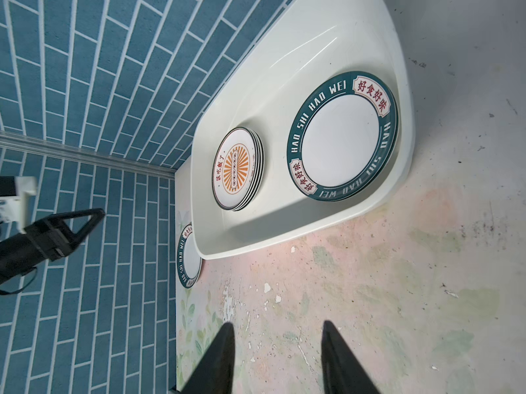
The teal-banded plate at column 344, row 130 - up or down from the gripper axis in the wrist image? up
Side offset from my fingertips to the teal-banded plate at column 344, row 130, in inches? 4.4 inches to the right
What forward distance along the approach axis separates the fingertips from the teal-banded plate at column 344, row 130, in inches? 11.3 inches
